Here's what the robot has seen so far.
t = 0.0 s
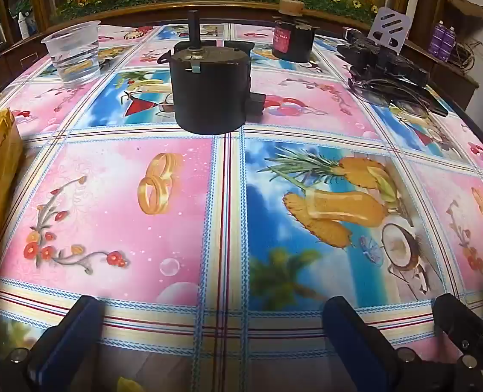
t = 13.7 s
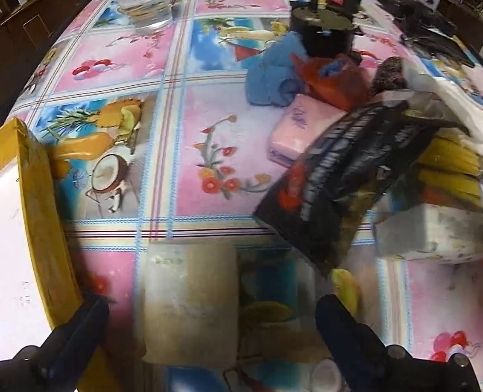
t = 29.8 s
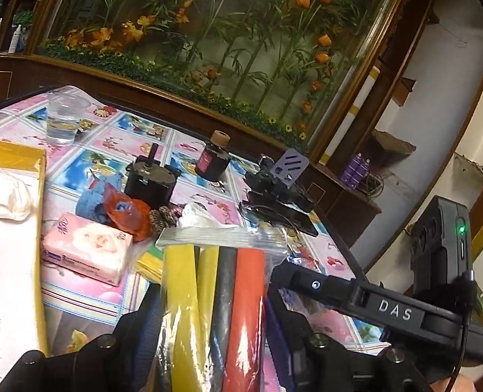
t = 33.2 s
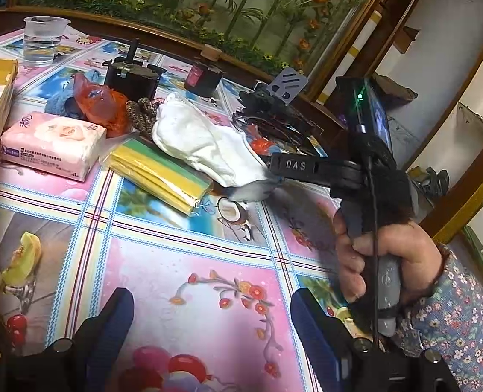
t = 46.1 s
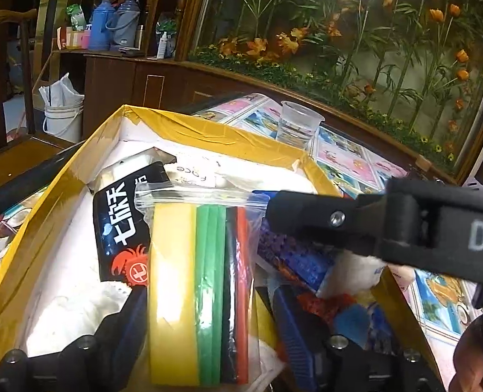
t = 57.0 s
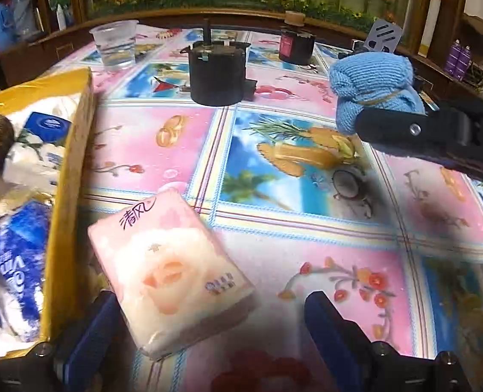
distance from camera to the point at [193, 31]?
55.7 cm
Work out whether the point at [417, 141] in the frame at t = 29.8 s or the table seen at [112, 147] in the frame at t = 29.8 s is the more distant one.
the point at [417, 141] in the frame at t = 29.8 s
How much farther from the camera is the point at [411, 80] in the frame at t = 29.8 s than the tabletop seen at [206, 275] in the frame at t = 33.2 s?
147.9 cm
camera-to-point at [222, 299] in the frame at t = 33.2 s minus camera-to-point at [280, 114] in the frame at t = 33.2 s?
-38.8 cm
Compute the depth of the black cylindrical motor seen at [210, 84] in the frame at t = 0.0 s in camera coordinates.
16.2 cm
